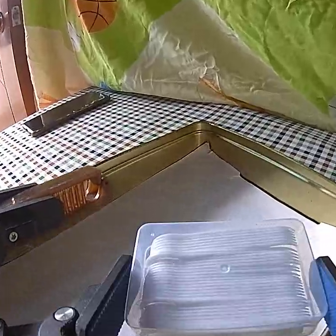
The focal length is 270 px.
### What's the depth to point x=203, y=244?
Its depth is about 11.6 centimeters.

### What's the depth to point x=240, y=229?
Its depth is about 11.8 centimeters.

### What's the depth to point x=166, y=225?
Its depth is about 12.6 centimeters.

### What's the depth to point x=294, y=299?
Its depth is about 8.7 centimeters.

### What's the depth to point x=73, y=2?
Its depth is about 43.6 centimeters.

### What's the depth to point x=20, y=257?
Its depth is about 19.6 centimeters.

